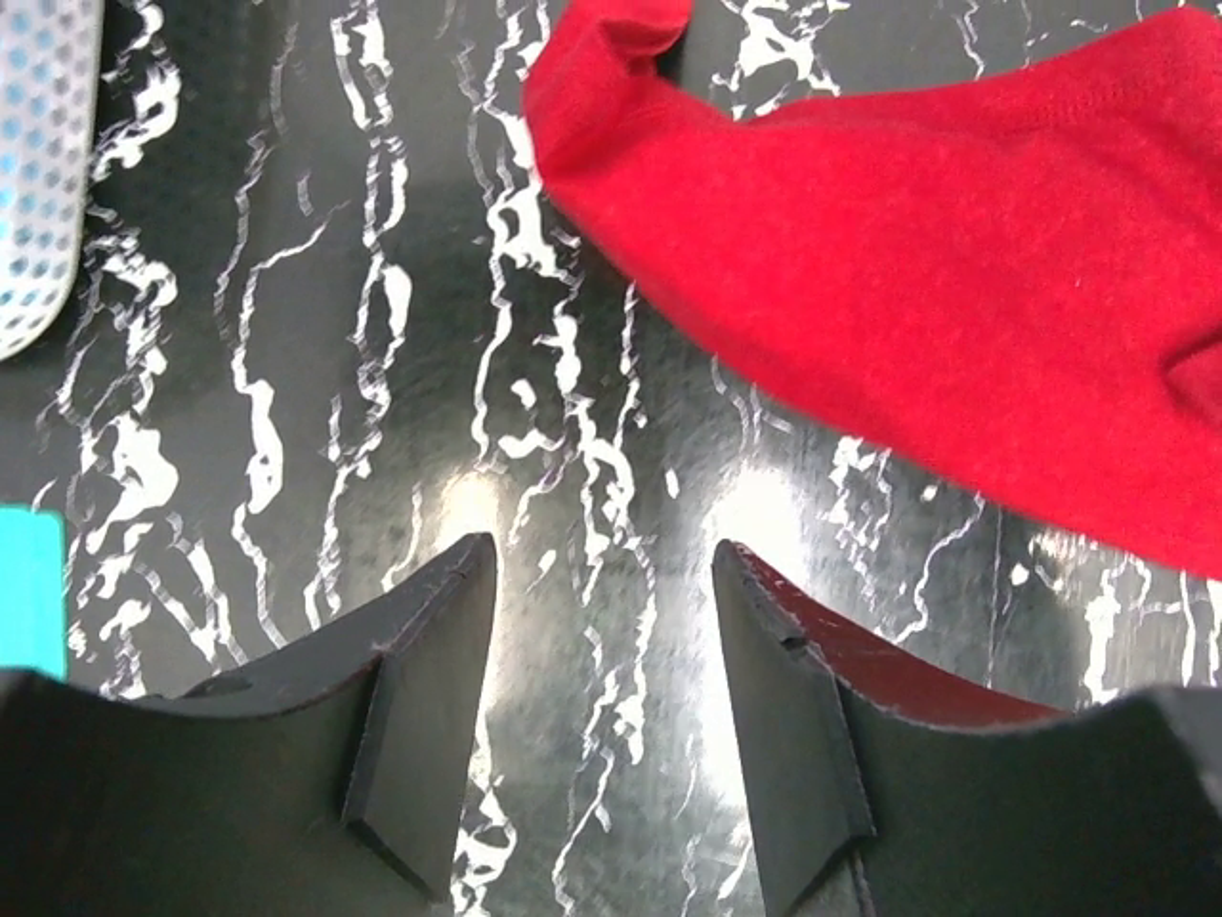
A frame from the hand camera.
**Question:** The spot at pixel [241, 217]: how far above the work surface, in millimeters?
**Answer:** 0

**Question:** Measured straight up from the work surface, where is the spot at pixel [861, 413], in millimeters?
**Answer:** 16

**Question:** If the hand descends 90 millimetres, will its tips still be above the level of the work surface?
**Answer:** Yes.

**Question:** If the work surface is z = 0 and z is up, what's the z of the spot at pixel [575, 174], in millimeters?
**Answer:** 45

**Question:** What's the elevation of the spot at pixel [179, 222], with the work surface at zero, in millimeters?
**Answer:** 0

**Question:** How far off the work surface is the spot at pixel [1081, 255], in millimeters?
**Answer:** 26

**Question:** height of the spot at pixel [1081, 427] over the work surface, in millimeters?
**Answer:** 15

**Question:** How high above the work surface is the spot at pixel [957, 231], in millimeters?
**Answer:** 29

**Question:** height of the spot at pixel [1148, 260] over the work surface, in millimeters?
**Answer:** 24

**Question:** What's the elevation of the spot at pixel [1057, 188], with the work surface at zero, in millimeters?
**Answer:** 27

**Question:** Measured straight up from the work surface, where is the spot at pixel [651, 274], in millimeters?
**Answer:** 28

